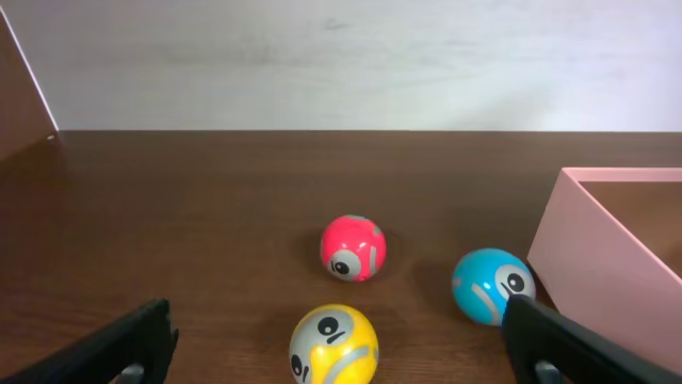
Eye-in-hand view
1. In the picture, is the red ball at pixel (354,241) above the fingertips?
yes
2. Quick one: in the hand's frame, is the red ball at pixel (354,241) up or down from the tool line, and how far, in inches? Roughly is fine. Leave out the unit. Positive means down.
4
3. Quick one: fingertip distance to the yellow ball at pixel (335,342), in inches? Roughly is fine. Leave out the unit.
5
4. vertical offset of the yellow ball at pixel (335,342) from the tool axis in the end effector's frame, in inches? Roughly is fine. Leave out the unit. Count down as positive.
4
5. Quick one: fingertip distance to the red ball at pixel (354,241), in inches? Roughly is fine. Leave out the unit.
8
